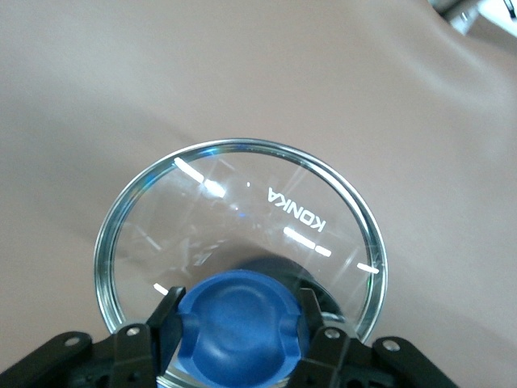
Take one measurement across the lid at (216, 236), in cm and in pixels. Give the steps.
True size ≈ 16.7 cm
Opposite edges: (99, 232), (382, 243)
Apparent size = √((382 - 99)² + (243 - 232)²) = 283 px
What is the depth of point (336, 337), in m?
0.112
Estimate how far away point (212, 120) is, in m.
0.400
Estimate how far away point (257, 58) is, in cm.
39.7
